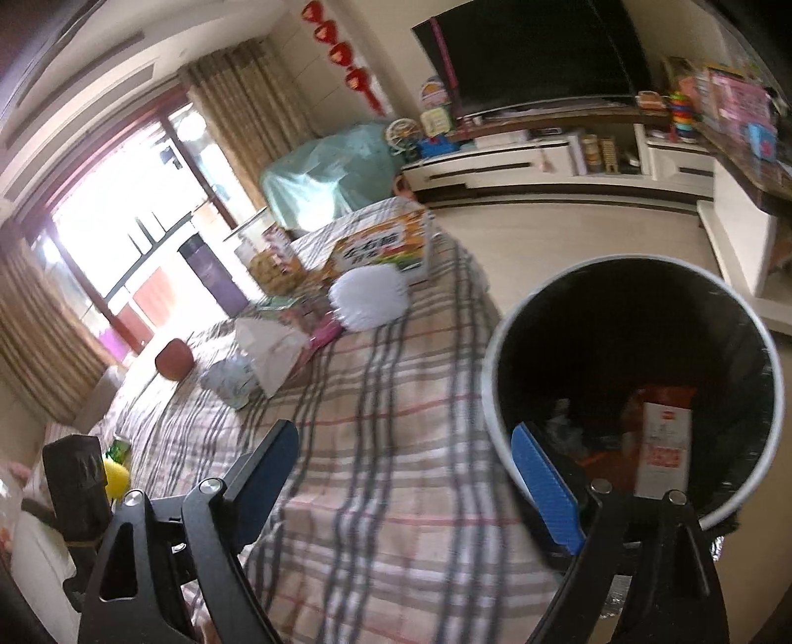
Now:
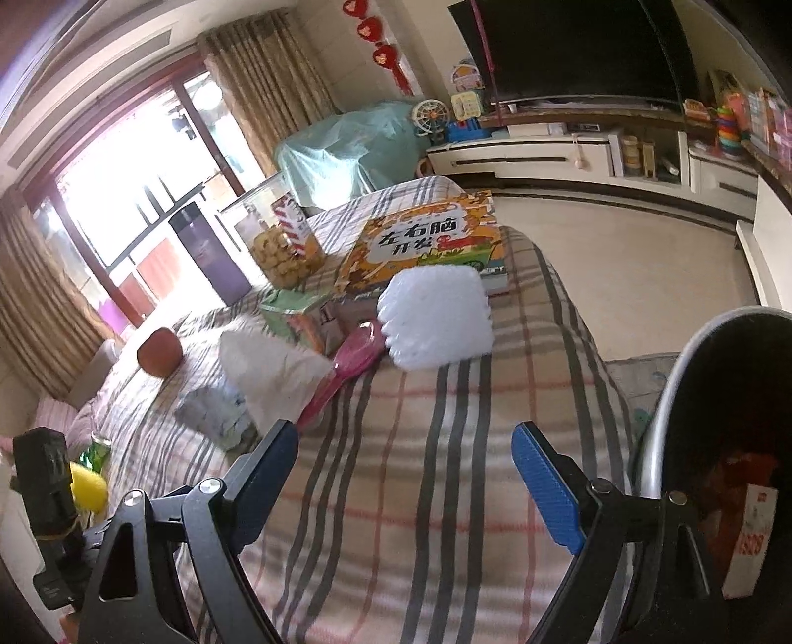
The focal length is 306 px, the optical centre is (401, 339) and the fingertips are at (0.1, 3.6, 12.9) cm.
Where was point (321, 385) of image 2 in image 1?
[302, 352]
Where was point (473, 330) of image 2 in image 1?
[393, 302]
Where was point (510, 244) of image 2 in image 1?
[437, 248]
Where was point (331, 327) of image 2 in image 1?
[310, 317]
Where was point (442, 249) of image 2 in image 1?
[384, 256]
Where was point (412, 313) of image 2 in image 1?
[354, 296]
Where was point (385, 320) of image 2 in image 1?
[337, 303]
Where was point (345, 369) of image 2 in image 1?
[317, 340]
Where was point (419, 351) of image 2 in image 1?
[356, 317]
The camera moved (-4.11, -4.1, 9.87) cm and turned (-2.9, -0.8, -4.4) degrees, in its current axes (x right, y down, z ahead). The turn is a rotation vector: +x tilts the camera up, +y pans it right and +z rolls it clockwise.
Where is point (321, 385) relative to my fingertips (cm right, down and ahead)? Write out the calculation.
In image 1: (302, 352)
Lens distortion: small
Corrected for the turn = (302, 352) rotated by (2.9, 0.8, 4.4) degrees = (307, 329)
Shift in y = 329 - 385 = -56 px
Pixels from centre = 329 - 339 = -10 px
Depth = (focal length × move down - pixels from centre × move ahead) / shift = (306 × (-4.1) - (-10) × 9.87) / (-56) = (-1254.6 - (-98.7)) / (-56) = -1155.9 / (-56) = 20.6 cm
Right of the camera ≈ -5.6 cm
Down from the camera ≈ 3.1 cm
Offset = (right, down, depth) - fingertips = (-5.6, 3.1, 20.6) - (0.1, 3.6, 12.9) = (-5.7, -0.5, 7.7) cm
Between the fingers? no
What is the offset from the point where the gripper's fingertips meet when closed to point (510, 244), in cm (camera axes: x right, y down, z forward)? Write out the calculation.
In image 1: (437, 248)
Lens distortion: too large to triangulate
Depth by eye ≈ 26.0 cm
Right of the camera ≈ 10.0 cm
Down from the camera ≈ -8.7 cm
Offset = (right, down, depth) - fingertips = (10.0, -8.7, 26.0) - (0.1, 3.6, 12.9) = (9.9, -12.3, 13.1) cm
Between the fingers? no
